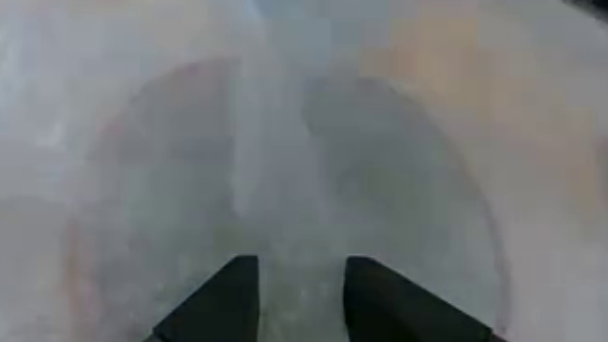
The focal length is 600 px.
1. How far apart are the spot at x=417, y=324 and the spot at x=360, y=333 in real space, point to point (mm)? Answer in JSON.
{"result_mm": 18}
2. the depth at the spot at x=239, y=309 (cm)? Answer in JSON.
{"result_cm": 8.1}
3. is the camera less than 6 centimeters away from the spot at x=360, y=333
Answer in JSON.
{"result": false}
